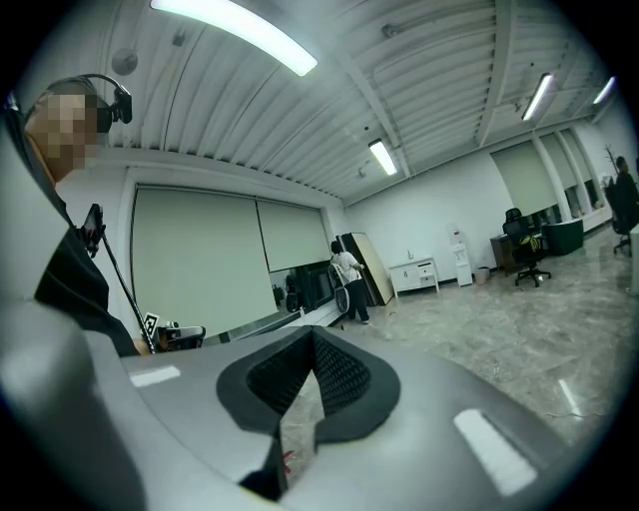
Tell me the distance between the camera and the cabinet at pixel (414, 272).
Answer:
about 3.06 metres
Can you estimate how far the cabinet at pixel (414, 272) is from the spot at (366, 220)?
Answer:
about 1.95 metres
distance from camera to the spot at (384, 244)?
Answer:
about 3.90 metres
